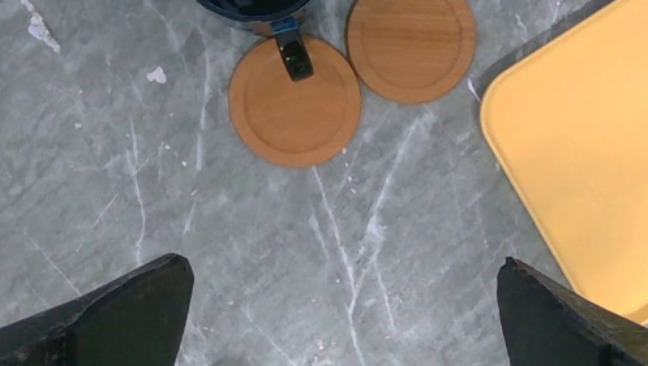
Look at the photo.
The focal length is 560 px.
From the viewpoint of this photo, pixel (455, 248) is 0.411 meters away.
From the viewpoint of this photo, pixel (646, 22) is 0.392 meters away.
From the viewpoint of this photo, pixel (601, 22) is 0.391 meters away.
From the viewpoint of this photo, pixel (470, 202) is 0.407 meters away.
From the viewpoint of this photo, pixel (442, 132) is 0.401 meters away.
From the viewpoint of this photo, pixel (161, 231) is 0.405 meters away.
